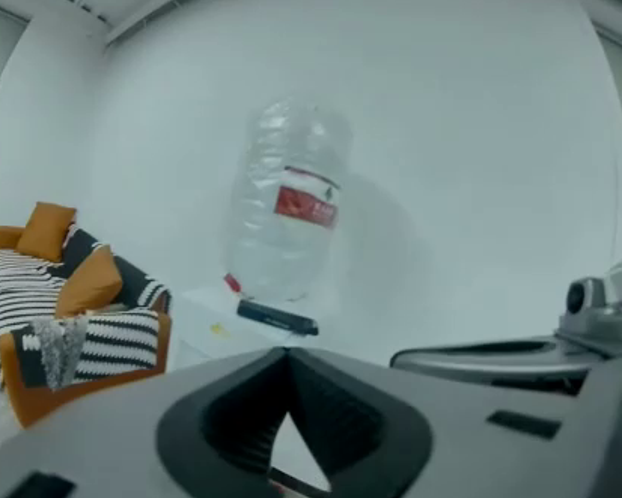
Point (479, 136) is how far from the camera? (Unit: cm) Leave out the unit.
57
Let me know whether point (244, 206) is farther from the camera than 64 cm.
no
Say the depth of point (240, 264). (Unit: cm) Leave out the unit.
48
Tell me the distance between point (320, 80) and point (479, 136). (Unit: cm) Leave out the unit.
59
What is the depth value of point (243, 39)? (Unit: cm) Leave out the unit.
88
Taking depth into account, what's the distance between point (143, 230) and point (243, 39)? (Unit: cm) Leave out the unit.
114
